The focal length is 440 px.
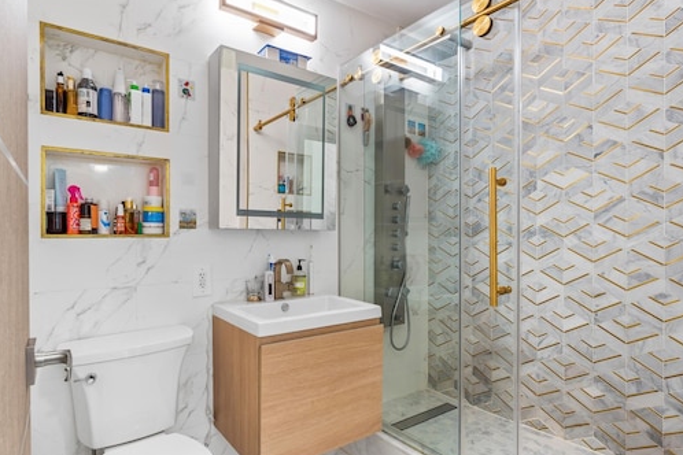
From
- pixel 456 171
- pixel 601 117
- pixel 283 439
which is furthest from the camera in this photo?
pixel 601 117

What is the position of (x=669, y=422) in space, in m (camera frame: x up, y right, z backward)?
(-0.86, 1.44, -1.96)

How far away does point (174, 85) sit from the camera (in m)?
1.87

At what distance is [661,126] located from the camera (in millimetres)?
2029

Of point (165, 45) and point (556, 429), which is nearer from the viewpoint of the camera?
point (165, 45)

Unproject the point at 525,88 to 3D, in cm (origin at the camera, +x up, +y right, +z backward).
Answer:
(72, 96, -241)

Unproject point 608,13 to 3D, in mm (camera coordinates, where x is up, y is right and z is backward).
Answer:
(997, 1240, -2192)

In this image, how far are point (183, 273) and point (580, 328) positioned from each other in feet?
6.44

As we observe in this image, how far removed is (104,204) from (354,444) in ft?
5.37

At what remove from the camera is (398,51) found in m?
2.12

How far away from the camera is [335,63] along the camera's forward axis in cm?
247

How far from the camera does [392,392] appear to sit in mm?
2111

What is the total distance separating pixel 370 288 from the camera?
229cm

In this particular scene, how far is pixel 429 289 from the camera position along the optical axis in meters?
1.98

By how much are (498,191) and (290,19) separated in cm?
132

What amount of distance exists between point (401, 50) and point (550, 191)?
1066 millimetres

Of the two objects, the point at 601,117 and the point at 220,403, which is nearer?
the point at 220,403

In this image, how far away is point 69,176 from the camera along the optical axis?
1629mm

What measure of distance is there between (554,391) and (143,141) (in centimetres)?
234

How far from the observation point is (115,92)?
1.72m

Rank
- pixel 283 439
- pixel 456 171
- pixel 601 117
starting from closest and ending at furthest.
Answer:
pixel 283 439 → pixel 456 171 → pixel 601 117

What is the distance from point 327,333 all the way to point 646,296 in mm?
1482
